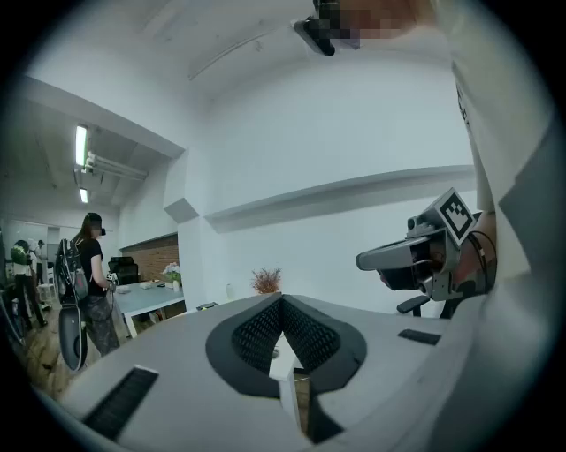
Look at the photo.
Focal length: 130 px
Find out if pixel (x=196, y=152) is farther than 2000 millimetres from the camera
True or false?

False

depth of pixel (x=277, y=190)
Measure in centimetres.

Close to 81.1 centimetres.

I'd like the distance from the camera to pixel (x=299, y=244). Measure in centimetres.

Its depth is about 90.4 centimetres.

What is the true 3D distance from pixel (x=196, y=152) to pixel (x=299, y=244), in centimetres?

Straight line: 122.4 centimetres.

